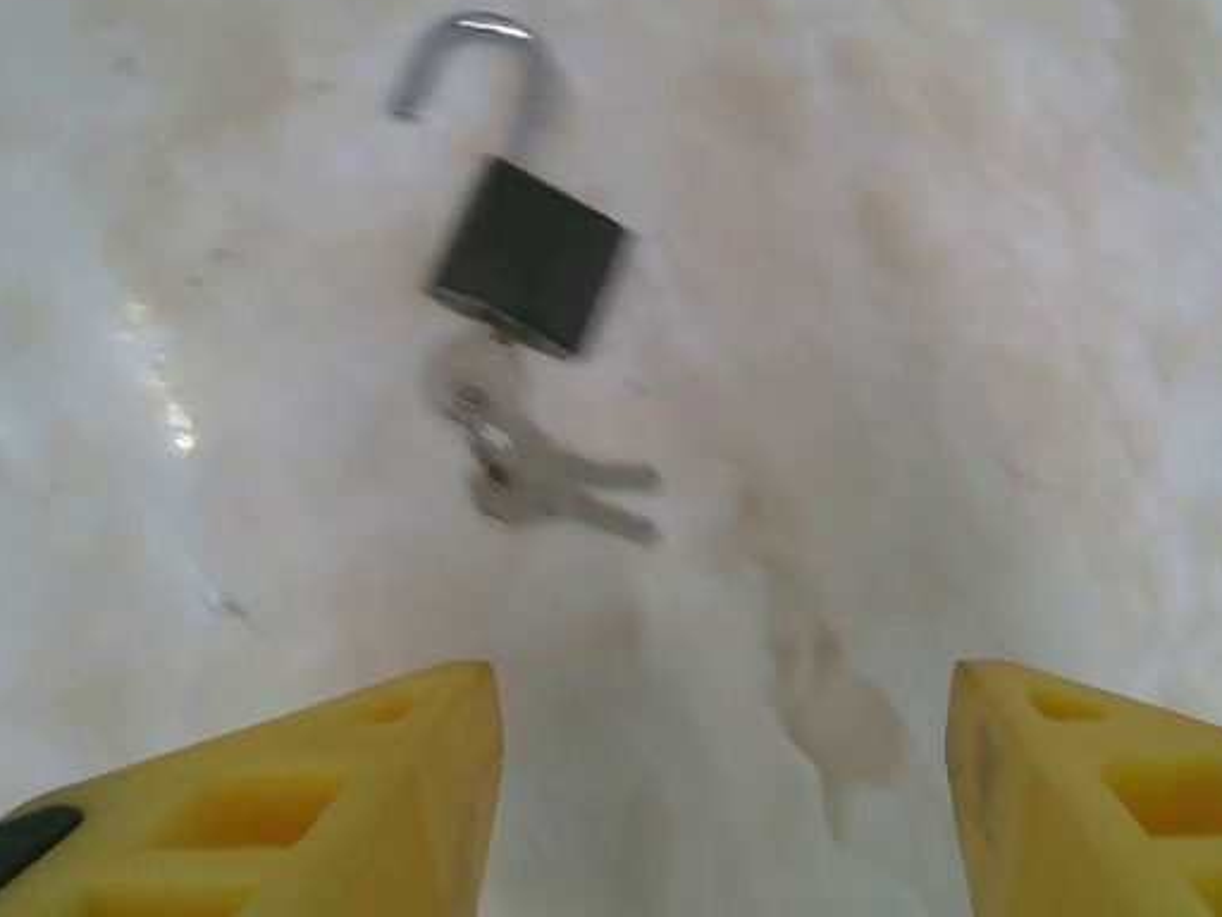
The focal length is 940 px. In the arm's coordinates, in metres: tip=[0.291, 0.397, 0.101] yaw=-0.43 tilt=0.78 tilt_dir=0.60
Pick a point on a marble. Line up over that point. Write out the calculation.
Marble: pixel (1022, 115)
Spot straight below the gripper: (496, 632)
Error right in the picture ≈ 0.140 m
Error up in the picture ≈ 0.132 m
Picture right, in the arm's axes = (cos(yaw), sin(yaw)) = (cos(-0.43), sin(-0.43)) = (0.909, -0.417)
Picture up, in the arm's axes = (-sin(yaw), cos(yaw)) = (0.417, 0.909)
Move = error right × picture right + error up × picture up = 0.140 × (0.909, -0.417) + 0.132 × (0.417, 0.909) = (0.182, 0.062) m
Target = tip + move = (0.291, 0.397) + (0.182, 0.062) = (0.473, 0.459) m
Length of the move = √(0.182² + 0.062²) = 0.192 m
Already lined up (within 0.02 m)? 0.192 ≥ 0.02, so no
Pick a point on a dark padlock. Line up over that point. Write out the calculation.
Dark padlock: pixel (531, 259)
Spot straight below the gripper: (496, 632)
Error right in the picture ≈ 0.001 m
Error up in the picture ≈ 0.068 m
Picture right, in the arm's axes = (cos(yaw), sin(yaw)) = (cos(-0.43), sin(-0.43)) = (0.909, -0.417)
Picture up, in the arm's axes = (-sin(yaw), cos(yaw)) = (0.417, 0.909)
Move = error right × picture right + error up × picture up = 0.001 × (0.909, -0.417) + 0.068 × (0.417, 0.909) = (0.029, 0.061) m
Target = tip + move = (0.291, 0.397) + (0.029, 0.061) = (0.320, 0.458) m
Length of the move = √(0.029² + 0.061²) = 0.068 m
Already lined up (within 0.02 m)? 0.068 ≥ 0.02, so no
